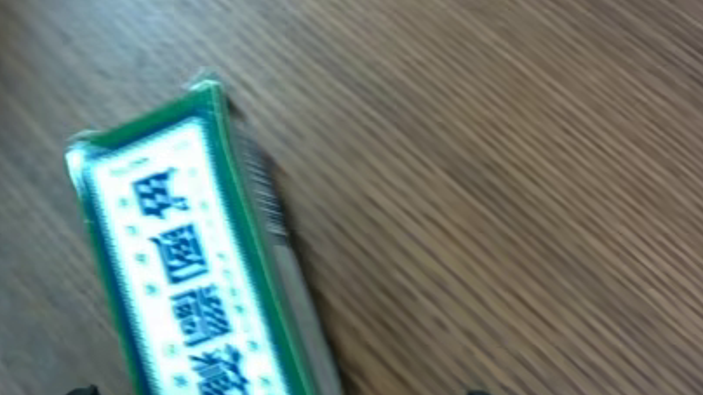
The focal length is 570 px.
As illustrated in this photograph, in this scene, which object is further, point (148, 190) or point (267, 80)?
point (267, 80)

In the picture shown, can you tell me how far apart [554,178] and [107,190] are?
95mm

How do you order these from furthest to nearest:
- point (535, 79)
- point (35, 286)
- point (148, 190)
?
point (535, 79), point (35, 286), point (148, 190)

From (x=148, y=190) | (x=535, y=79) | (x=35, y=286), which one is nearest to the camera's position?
(x=148, y=190)

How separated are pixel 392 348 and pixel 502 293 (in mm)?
26

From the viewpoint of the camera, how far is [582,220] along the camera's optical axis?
0.130 metres

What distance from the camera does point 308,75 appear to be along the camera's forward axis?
13.5 centimetres

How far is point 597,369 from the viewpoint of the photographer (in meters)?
0.122

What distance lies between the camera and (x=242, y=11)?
0.138 meters

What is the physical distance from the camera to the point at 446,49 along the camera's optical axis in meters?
0.139

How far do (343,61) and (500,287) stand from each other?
0.206 feet

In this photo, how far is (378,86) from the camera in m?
0.135

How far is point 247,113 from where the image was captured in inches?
5.18

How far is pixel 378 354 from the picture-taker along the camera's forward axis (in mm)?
120

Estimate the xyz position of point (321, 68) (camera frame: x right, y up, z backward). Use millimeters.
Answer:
(-8, 31, -136)

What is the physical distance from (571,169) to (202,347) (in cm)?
9.0

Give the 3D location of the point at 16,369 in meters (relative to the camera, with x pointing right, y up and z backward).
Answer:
(-0.073, -0.038, -0.113)

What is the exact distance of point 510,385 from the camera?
0.395 feet

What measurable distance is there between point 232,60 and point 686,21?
0.355ft

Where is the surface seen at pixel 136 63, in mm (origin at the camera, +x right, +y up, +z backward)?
(-53, 33, -133)

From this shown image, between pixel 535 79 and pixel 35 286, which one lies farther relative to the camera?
pixel 535 79

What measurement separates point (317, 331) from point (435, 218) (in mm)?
37

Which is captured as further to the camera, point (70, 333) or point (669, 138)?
point (669, 138)
